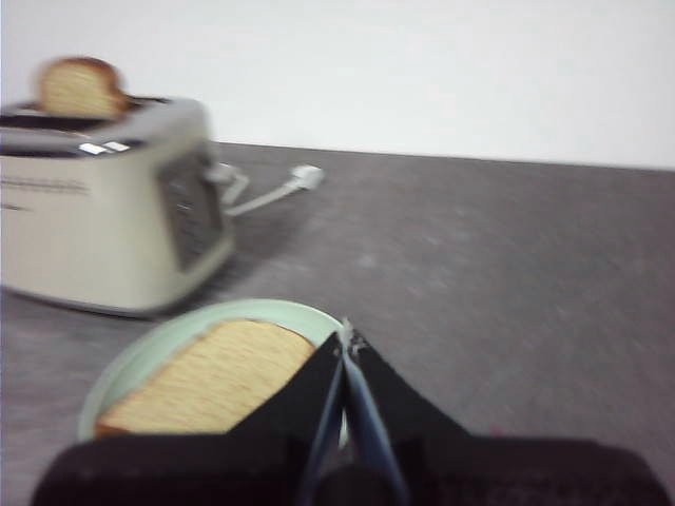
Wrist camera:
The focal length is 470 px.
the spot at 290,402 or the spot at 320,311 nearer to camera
The spot at 290,402.
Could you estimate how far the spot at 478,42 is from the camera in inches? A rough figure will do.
27 in.
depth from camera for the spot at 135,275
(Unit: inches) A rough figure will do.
Depth: 17 in.
